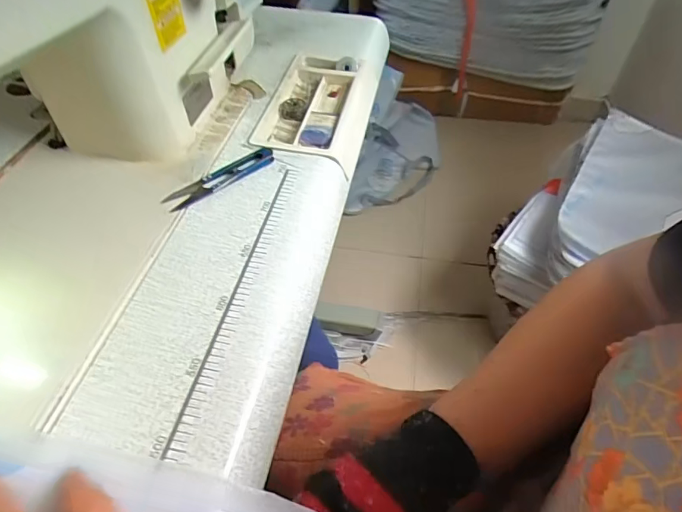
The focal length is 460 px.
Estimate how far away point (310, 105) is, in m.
0.467
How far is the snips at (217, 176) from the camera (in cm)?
39.5
